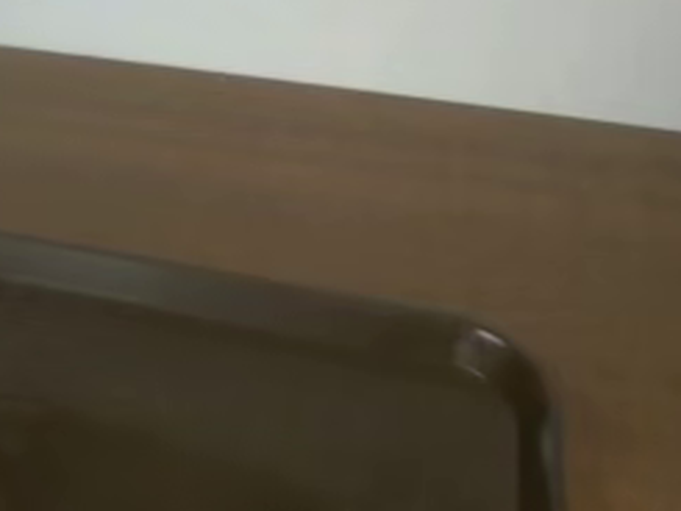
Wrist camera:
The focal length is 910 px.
- Which one is more in the foreground, pixel column 568, row 173 or pixel column 321, row 245?
- Pixel column 321, row 245.
- Report the point-to-point distance between pixel column 654, row 309 and pixel column 321, row 245.
- About 16.4 cm.
- How long would a straight line from pixel column 382, row 140 to pixel column 315, row 390 be?
- About 24.0 cm.
